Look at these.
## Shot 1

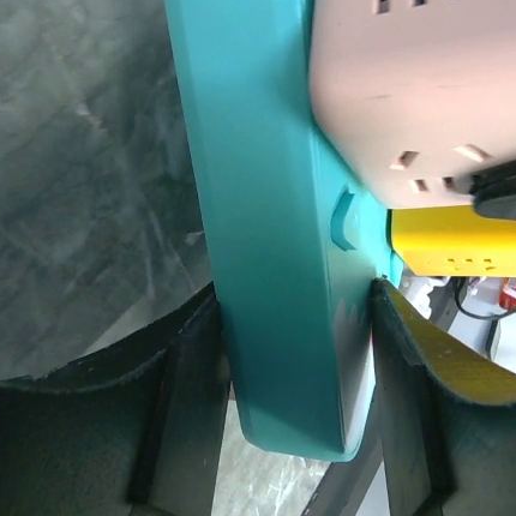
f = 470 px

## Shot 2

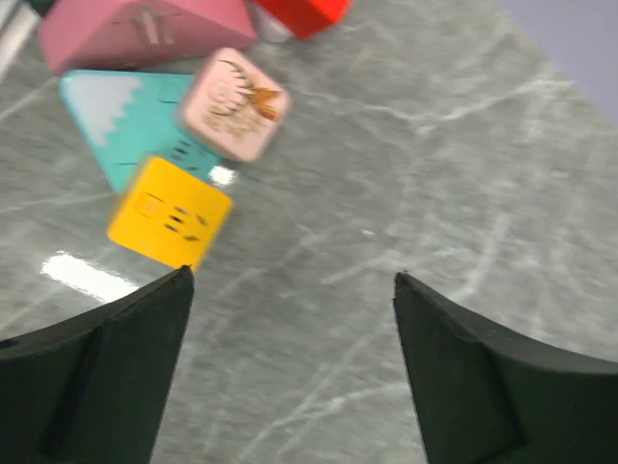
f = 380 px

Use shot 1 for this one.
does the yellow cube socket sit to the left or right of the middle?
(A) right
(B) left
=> (A)
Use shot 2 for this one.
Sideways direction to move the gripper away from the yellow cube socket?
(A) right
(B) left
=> (A)
